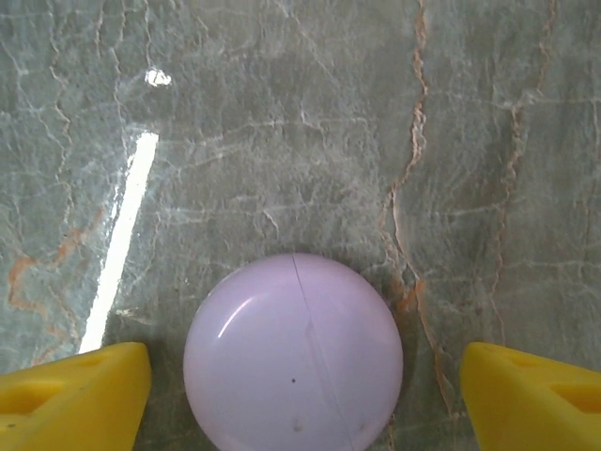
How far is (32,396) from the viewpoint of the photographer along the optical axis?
71mm

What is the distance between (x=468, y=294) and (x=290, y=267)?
0.05 meters

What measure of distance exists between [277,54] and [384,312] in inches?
2.76

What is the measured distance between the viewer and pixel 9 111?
0.309 ft

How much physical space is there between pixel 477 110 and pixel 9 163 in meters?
0.12

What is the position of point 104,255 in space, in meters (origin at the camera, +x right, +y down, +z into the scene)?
(-0.052, 0.009, 0.095)

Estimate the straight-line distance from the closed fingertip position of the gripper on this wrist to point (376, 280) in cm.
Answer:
2.7

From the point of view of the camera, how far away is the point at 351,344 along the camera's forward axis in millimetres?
78

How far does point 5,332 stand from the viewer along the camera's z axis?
0.09 meters

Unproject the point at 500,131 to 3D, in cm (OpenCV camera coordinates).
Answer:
(5.2, -2.4, 9.7)

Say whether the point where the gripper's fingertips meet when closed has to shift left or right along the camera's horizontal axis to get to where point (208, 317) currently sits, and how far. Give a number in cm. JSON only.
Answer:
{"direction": "left", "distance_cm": 2.1}

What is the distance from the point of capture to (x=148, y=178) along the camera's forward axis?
95 millimetres

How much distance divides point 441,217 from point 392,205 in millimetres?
13

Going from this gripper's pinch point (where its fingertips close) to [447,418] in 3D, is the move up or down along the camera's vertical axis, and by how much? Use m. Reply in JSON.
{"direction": "down", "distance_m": 0.017}

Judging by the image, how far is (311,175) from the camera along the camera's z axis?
0.316 feet

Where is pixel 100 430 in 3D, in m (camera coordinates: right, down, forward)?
(-0.041, 0.042, 0.073)

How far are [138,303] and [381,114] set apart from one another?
81mm

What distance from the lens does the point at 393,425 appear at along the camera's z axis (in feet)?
0.32

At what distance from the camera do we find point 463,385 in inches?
3.66

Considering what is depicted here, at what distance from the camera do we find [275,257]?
0.278ft

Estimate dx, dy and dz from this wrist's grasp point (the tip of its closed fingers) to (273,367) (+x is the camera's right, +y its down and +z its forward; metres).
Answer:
(-0.007, -0.004, -0.016)

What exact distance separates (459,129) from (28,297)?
121 millimetres
